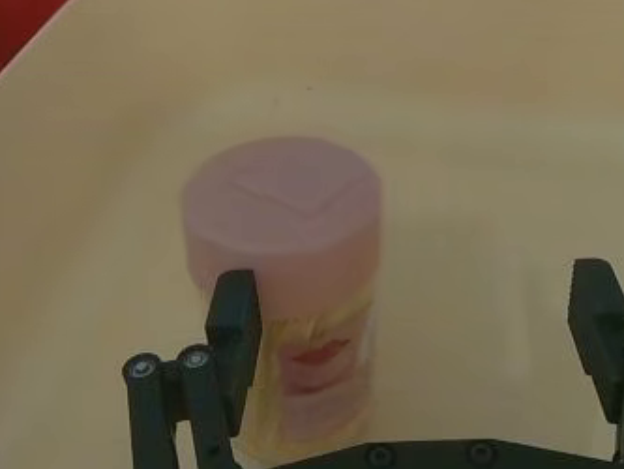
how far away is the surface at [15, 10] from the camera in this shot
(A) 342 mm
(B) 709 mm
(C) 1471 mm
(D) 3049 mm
A
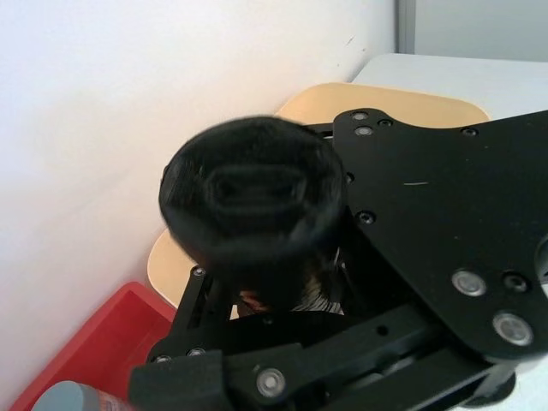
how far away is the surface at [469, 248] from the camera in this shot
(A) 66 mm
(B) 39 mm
A
